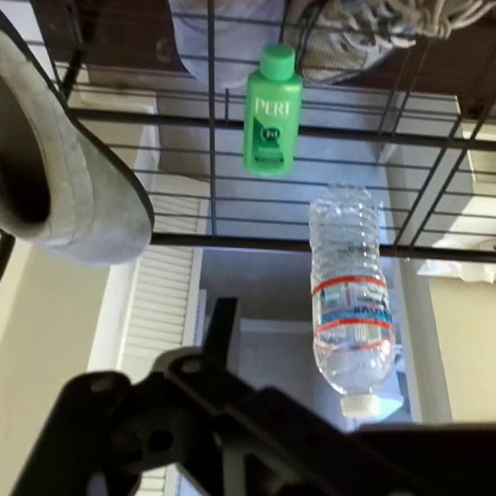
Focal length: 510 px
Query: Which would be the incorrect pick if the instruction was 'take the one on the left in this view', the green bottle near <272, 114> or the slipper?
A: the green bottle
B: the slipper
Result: A
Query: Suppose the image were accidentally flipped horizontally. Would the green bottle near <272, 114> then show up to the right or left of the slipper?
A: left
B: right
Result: A
